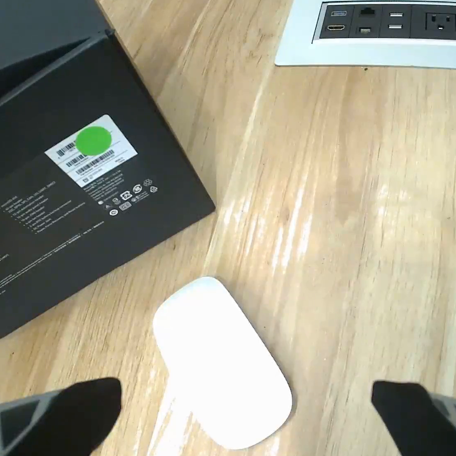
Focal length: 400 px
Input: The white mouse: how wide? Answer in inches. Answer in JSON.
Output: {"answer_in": 2.6}
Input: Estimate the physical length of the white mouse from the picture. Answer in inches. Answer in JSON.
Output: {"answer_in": 4.4}
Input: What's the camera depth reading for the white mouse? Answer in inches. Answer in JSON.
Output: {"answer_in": 9.7}
